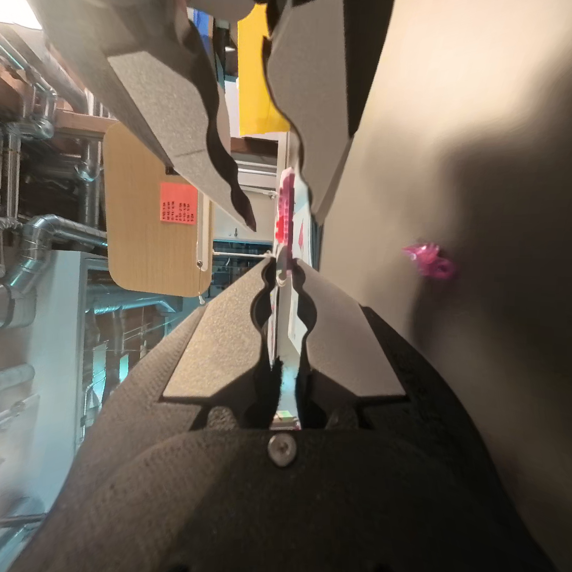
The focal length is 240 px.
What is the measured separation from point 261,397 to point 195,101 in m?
0.106

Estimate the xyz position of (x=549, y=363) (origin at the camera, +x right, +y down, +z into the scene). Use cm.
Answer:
(6.9, 2.1, 6.3)

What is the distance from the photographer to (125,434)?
0.183 feet

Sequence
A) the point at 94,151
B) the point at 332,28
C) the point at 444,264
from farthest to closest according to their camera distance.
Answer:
1. the point at 94,151
2. the point at 444,264
3. the point at 332,28

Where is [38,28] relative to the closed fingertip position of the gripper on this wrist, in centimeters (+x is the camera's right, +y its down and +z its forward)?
(-56.4, -57.2, 39.5)

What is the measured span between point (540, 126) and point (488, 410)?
0.087m

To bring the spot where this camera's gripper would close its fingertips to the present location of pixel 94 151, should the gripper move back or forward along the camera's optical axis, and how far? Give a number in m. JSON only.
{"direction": "forward", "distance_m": 2.596}

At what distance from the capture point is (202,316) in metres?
0.090

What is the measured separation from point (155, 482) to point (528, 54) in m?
0.147

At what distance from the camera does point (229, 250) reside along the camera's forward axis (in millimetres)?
4566

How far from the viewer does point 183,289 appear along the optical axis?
1.698ft

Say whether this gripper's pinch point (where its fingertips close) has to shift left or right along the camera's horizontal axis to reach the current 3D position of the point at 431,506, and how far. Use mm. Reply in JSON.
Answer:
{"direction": "right", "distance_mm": 26}

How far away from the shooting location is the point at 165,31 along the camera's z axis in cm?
7.2

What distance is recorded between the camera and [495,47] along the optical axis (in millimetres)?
82

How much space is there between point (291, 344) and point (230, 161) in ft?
0.960

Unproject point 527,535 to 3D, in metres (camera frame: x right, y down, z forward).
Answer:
(0.044, 0.045, 0.043)

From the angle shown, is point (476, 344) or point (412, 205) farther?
point (412, 205)

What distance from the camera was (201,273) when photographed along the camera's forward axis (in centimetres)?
50.6

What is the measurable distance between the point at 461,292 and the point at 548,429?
1.75 inches

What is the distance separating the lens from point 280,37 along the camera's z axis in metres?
0.070

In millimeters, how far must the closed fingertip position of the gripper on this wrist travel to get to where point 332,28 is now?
103

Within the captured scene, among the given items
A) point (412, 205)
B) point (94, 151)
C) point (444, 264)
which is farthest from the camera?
point (94, 151)

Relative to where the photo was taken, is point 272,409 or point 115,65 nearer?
point 115,65

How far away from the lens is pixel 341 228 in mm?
203

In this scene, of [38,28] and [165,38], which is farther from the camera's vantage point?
[38,28]

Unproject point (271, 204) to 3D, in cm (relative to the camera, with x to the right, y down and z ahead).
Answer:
(-26.0, -143.2, 423.4)

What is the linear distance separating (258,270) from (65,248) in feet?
12.438
